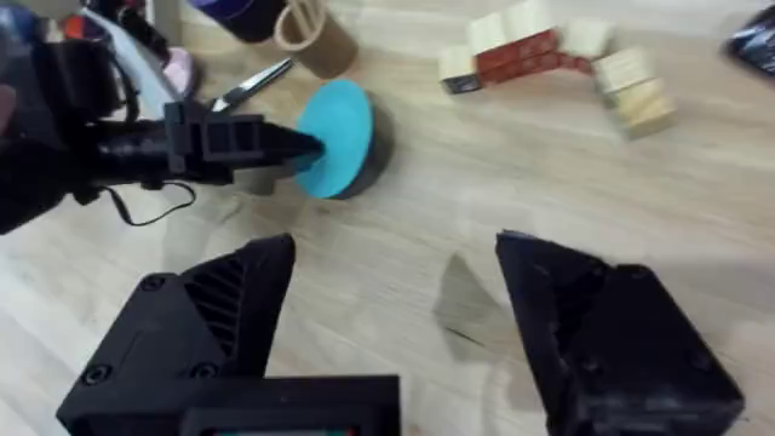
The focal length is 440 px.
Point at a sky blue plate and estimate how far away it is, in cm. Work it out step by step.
Location: (337, 119)
Endpoints: (333, 197), (336, 80)
Size in pixels = √((336 - 333)² + (197 - 80)²) = 117 px
Physical size ≈ 11.5 cm
Distance from the camera = focal length × physical size / size in pixels = 440 × 11.5 / 117 = 43.2 cm
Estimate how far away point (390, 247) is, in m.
0.397
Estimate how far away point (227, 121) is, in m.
0.379
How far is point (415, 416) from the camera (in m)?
0.355
